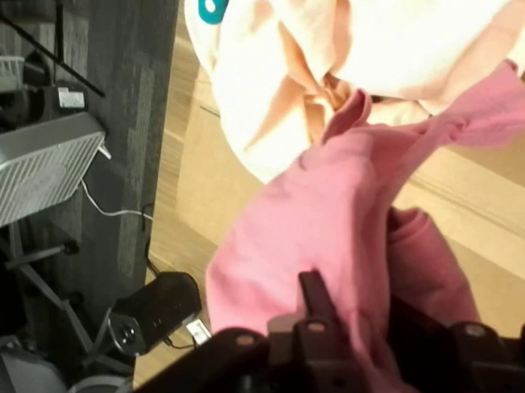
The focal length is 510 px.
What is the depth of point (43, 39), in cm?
207.0
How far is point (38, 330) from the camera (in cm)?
324.2
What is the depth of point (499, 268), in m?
0.411
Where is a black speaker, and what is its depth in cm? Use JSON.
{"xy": [151, 312], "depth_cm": 96.8}
